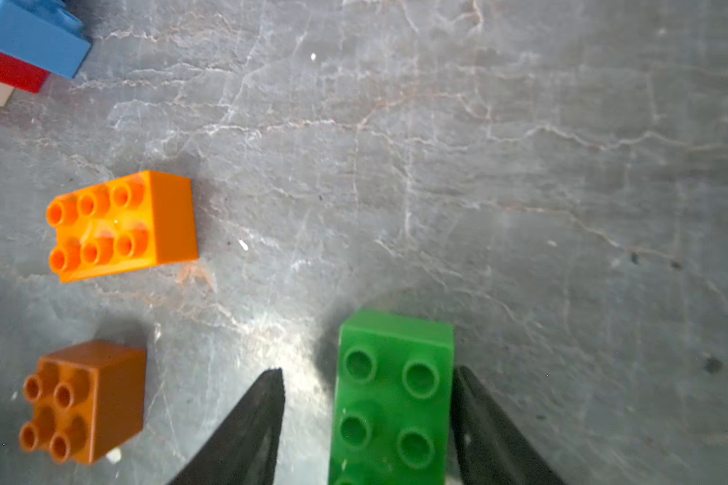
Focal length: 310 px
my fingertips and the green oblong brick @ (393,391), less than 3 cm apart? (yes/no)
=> Yes.
